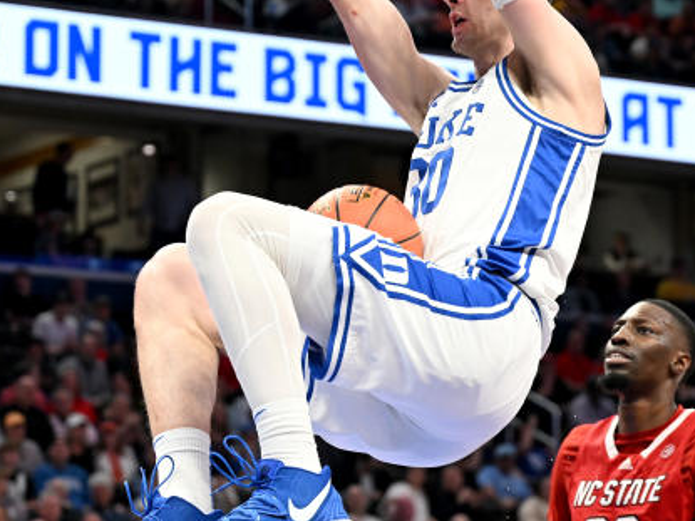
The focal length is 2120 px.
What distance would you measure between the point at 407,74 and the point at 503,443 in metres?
13.8

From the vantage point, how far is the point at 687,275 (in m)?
27.0

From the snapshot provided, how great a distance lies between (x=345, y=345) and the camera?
512 centimetres

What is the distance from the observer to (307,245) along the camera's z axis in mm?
5056

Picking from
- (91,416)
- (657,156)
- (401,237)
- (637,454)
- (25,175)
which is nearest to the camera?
(401,237)

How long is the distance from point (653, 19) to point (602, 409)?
6.31 meters

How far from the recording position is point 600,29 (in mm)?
23703

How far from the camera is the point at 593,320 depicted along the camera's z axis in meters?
22.4

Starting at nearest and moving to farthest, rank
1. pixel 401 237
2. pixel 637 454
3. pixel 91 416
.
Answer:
1. pixel 401 237
2. pixel 637 454
3. pixel 91 416

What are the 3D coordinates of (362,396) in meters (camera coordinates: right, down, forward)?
(0.04, 0.34, 5.36)

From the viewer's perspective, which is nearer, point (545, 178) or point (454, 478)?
point (545, 178)

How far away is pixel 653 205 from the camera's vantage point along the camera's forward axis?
29832 mm

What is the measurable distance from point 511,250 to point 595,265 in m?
22.7

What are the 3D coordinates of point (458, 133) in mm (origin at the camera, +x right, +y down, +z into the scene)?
(285, -329, 5464)

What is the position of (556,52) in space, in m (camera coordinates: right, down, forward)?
(0.53, -0.53, 5.34)

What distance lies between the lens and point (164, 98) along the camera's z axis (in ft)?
58.9

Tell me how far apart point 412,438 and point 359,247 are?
23.1 inches

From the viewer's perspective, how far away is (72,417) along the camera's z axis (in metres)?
16.2

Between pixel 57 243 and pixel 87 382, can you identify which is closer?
pixel 87 382

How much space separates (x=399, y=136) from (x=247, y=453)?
14.3 meters

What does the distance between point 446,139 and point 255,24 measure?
16.1 metres

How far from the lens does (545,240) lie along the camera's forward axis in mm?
5415
